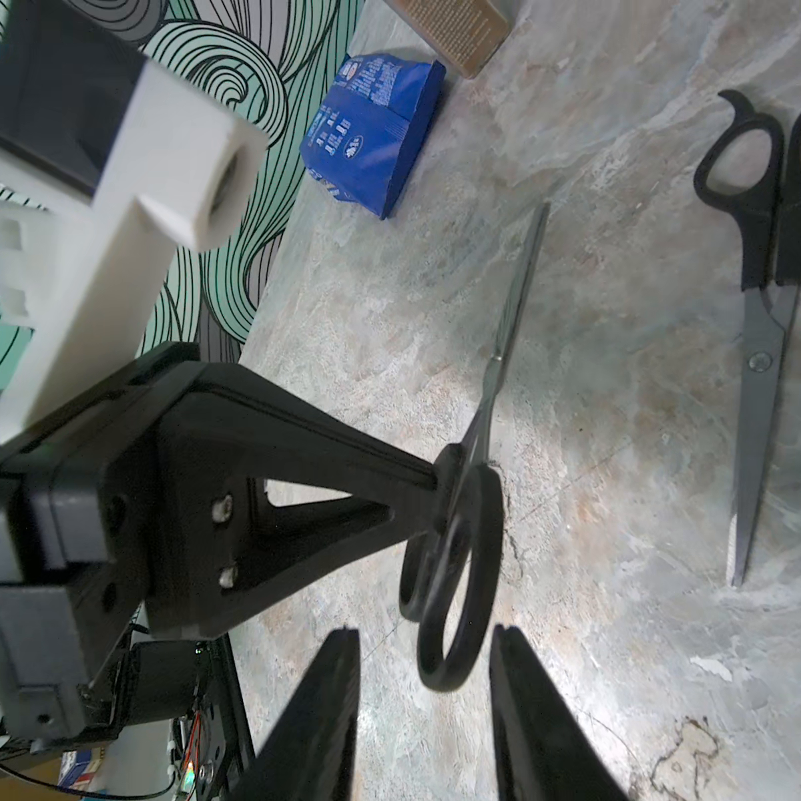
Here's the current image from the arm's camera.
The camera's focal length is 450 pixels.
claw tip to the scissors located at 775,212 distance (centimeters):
17
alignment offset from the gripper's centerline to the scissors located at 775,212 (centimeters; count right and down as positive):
(12, -7)
